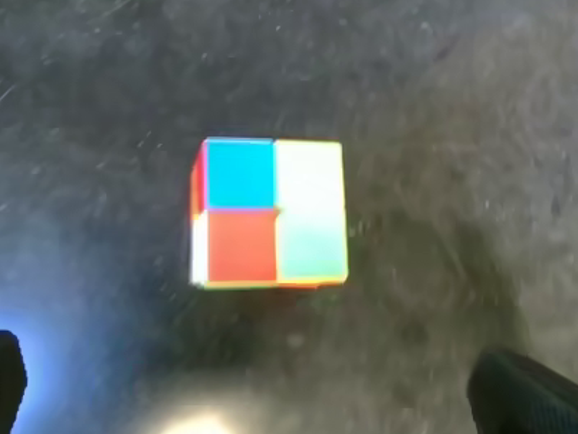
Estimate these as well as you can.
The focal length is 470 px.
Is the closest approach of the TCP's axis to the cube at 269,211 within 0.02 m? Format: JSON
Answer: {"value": true}
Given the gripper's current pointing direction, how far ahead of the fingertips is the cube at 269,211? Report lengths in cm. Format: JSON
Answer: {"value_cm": 6.8}
